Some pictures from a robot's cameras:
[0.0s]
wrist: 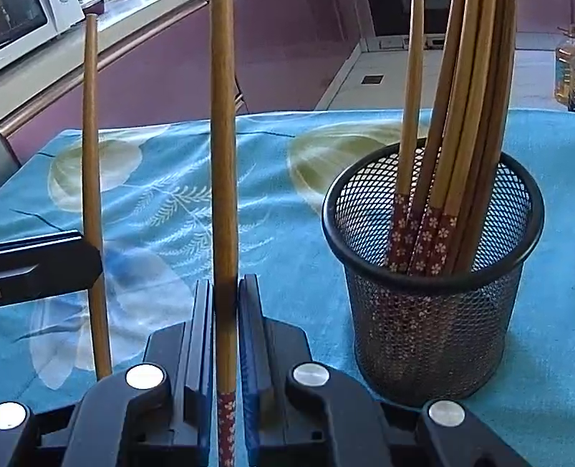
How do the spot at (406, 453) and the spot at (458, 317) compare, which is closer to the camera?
the spot at (406, 453)
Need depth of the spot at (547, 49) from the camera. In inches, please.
76.6 inches
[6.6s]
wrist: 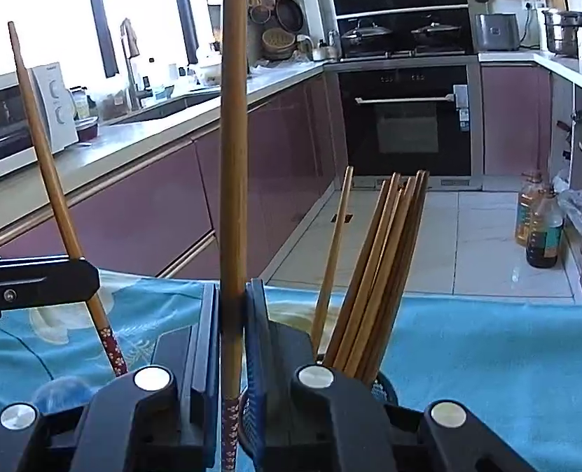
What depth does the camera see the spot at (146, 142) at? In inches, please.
41.5 inches
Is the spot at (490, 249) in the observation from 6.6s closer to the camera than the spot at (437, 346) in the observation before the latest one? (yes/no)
no
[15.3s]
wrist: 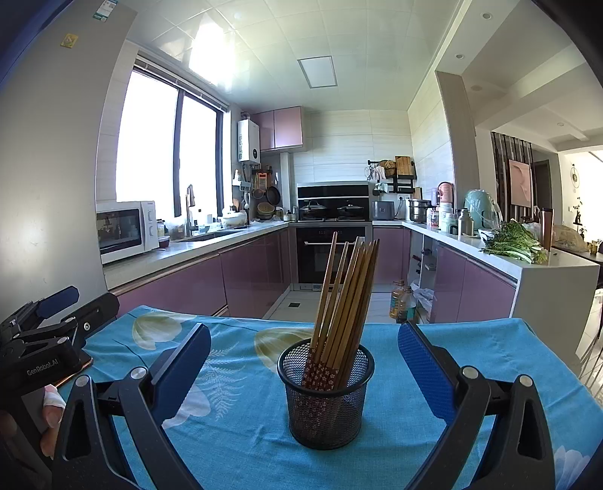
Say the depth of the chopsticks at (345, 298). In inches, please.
9.4 inches
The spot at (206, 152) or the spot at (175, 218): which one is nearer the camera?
the spot at (175, 218)
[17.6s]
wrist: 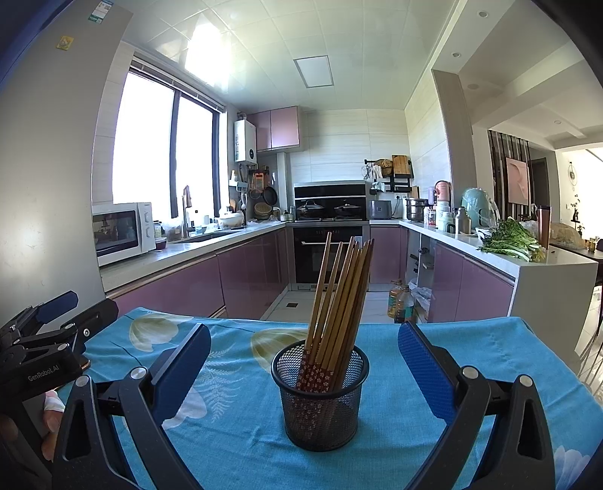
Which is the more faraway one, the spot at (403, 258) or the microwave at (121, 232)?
the spot at (403, 258)
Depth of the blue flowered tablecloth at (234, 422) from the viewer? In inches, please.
8.6 inches
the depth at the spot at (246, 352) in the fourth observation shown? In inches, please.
14.2 inches
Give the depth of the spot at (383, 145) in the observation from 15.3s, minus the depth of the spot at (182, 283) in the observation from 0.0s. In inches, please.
90.6 inches
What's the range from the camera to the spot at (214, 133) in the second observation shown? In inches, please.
53.8 inches
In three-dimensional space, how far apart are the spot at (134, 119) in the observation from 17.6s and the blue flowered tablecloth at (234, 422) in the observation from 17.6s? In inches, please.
75.1 inches
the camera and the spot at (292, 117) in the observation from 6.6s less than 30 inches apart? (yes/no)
no
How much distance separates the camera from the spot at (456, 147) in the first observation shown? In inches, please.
7.0 inches
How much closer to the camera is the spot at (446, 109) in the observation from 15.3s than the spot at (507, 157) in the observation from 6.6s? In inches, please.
35.2 inches
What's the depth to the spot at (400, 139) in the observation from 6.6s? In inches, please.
95.1 inches
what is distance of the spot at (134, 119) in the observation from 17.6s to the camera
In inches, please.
44.0 inches
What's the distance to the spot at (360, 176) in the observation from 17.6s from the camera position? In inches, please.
108.5 inches
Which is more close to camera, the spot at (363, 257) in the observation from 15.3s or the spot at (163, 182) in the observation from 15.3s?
the spot at (363, 257) in the observation from 15.3s
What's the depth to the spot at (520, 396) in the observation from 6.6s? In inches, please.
11.7 inches
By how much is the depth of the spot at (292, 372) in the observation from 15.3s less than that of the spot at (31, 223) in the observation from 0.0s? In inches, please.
7.3 inches
